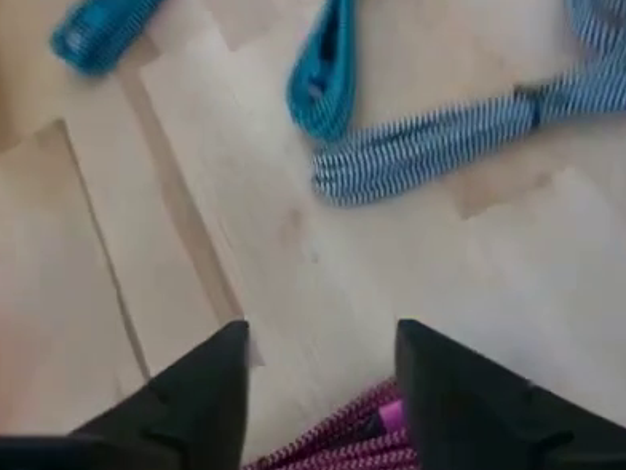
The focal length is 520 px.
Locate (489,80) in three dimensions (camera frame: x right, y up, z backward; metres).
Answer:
(0.067, 0.059, -0.205)

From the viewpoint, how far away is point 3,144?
248 mm

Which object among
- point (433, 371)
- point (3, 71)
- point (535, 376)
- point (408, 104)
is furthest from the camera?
point (3, 71)

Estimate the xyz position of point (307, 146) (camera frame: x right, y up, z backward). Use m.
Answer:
(-0.003, 0.036, -0.212)

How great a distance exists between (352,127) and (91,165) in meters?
0.119

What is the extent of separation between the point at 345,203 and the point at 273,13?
10.3 cm

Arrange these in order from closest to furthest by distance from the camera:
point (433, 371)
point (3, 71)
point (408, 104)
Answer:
point (433, 371) < point (408, 104) < point (3, 71)

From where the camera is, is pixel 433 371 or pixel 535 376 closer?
pixel 433 371

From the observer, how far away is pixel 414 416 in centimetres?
9.4

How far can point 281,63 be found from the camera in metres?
0.229

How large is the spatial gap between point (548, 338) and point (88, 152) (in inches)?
8.01

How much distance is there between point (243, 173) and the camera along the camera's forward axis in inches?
8.40

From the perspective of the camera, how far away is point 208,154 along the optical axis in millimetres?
220

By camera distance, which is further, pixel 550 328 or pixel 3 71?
pixel 3 71

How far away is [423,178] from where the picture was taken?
192 millimetres

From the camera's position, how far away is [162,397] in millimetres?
69

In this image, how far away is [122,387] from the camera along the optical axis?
19.1 cm

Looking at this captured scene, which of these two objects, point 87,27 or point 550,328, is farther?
point 87,27

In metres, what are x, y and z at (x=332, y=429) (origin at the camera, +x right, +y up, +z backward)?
(0.006, -0.062, -0.163)

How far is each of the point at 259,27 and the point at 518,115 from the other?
12.1cm

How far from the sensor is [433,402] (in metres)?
0.086

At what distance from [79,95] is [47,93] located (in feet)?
0.066

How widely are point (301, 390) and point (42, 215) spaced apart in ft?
0.472
